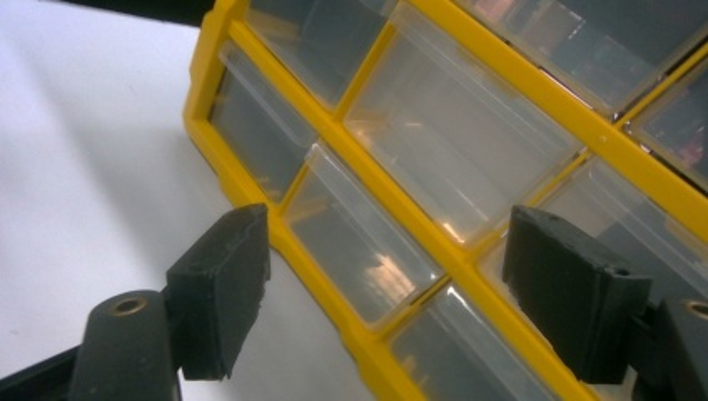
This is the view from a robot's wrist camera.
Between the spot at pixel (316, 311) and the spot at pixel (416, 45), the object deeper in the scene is the spot at pixel (316, 311).
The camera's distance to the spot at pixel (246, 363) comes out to twenty-two centimetres.
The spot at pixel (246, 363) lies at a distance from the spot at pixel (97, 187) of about sixteen centimetres.
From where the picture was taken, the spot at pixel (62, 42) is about thirty-three centimetres away.
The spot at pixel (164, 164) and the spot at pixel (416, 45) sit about twenty-two centimetres from each other.
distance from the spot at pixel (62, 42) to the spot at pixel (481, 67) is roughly thirty-eight centimetres
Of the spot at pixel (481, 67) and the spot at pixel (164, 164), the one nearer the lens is the spot at pixel (481, 67).
